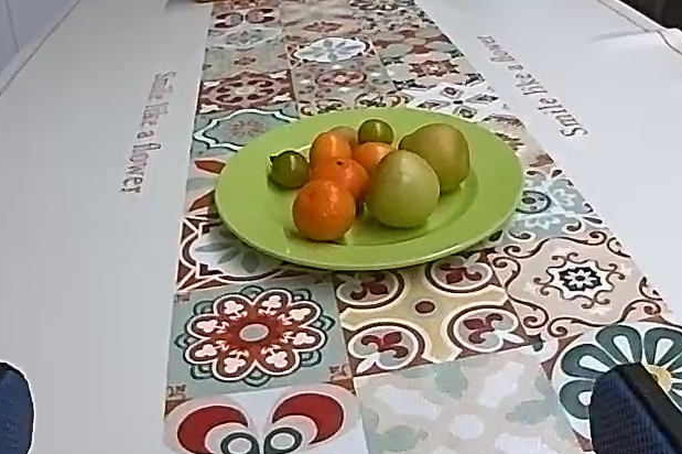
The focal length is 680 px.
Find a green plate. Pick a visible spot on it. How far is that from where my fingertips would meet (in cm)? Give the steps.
Where the fingertips would meet: pixel (309, 353), depth: about 13.1 cm
Green plate: pixel (260, 215), depth: about 45.9 cm
Forward = object depth - fingertip depth = 45.9 - 13.1 = 32.8 cm
Right of the fingertips: about -3.4 cm
Down from the fingertips: about -0.9 cm
Distance = sqrt(forward^2 + right^2 + down^2) = sqrt(32.8^2 + (-3.4)^2 + (-0.9)^2) = 33.0 cm
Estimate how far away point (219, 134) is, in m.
0.61
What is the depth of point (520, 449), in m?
0.29
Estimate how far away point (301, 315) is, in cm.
38.8
